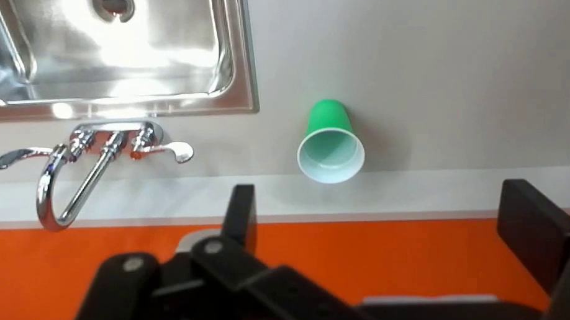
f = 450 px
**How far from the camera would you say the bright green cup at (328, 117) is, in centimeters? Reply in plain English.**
64.7 cm, roughly.

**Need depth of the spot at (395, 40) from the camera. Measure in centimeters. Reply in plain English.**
It's roughly 64.2 cm from the lens.

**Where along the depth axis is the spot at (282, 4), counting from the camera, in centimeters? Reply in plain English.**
I'd estimate 62.3 cm.

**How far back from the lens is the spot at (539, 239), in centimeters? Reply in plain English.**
Around 13.4 cm.

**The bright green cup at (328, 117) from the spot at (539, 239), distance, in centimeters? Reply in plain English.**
approx 51.9 cm

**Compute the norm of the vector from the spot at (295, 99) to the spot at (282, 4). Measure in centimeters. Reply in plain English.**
Approximately 15.0 cm.

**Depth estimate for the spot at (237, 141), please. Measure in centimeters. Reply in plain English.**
The camera is 76.1 cm from the spot at (237, 141).

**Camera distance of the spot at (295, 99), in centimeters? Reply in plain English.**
Its depth is about 70.8 cm.

